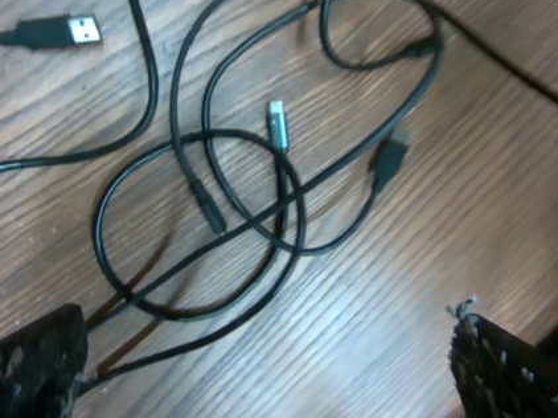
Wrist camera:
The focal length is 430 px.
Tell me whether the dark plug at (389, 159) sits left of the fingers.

no

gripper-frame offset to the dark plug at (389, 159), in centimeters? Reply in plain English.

Using the gripper's own axes, the move from the fingertips to the dark plug at (389, 159) is 7.5cm right, 4.0cm down and 18.9cm forward.

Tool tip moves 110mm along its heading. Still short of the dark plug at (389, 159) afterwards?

yes

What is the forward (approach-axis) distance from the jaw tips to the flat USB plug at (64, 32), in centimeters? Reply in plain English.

The approach-axis offset between the TCP and the flat USB plug at (64, 32) is 15.1cm.

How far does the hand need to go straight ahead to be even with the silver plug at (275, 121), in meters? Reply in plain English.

Only counting the approach direction, the silver plug at (275, 121) is forward of the fingertip plane by 0.177m.

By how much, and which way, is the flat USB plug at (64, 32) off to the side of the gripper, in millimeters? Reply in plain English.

For the fingers to line up with the flat USB plug at (64, 32), the hand should shift 105mm left.

